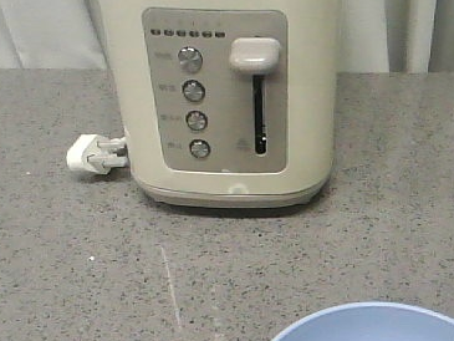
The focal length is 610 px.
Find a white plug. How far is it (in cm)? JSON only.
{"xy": [93, 152], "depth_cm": 47.3}
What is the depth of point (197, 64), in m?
0.37
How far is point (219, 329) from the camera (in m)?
0.37
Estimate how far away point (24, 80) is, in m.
0.62
